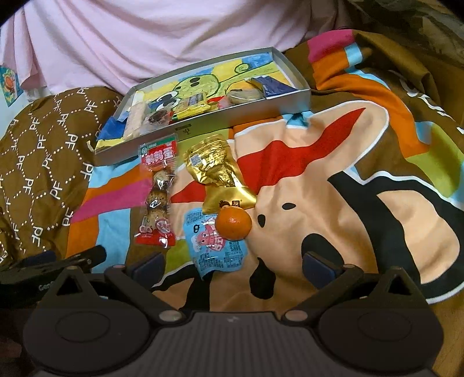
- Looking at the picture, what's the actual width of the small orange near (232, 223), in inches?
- 1.5 inches
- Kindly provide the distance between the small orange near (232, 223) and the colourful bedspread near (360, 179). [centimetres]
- 12.6 centimetres
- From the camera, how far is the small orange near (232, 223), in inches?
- 8.3 inches
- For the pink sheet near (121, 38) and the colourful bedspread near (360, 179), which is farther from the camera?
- the pink sheet
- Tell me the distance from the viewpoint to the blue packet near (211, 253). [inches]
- 8.4 inches
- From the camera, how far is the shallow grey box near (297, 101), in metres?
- 0.253 metres
